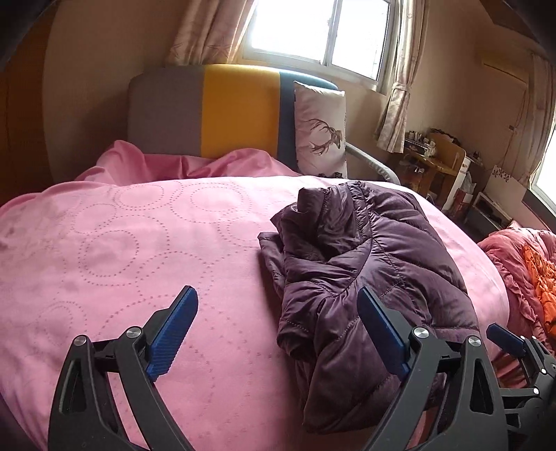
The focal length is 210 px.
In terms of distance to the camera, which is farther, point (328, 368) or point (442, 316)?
point (442, 316)

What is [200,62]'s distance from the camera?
807mm

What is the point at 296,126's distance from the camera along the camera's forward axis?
0.96 meters

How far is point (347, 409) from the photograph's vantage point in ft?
0.26

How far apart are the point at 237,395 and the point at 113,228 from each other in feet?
1.02

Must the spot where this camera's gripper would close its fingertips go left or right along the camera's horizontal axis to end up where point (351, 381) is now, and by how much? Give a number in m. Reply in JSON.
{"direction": "right", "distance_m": 0.038}

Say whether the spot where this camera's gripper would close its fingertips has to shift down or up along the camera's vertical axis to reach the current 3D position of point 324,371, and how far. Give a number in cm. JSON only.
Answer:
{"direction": "down", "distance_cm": 3.8}

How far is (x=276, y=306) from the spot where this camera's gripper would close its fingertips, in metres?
0.11

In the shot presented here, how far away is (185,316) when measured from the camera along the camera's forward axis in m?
0.10

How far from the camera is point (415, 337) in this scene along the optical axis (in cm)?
6.3

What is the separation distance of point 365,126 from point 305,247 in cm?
163.7

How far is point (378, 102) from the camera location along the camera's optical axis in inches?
52.93

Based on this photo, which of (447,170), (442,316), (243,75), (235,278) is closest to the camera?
(442,316)

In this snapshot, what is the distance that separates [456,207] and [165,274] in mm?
2542

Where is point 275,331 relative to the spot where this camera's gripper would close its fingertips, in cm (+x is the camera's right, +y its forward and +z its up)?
(-0.2, 7.3, -6.6)

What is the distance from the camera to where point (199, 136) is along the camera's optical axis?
0.87 m

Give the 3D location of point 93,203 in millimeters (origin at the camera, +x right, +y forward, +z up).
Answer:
(-383, 323, 61)

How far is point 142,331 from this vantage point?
0.07m

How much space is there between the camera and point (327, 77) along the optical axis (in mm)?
1161

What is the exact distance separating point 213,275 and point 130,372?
0.21 m

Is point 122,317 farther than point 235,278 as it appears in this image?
No

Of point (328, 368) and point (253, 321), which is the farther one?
point (253, 321)

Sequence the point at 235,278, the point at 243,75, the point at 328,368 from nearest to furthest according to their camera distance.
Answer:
the point at 328,368, the point at 235,278, the point at 243,75

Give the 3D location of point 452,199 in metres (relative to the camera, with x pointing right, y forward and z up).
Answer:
(1.804, 1.670, 0.337)

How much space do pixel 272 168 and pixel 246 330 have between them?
0.79m

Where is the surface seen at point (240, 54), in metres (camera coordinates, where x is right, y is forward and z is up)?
(-0.213, 0.909, 1.021)

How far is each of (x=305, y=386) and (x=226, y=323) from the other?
0.344ft
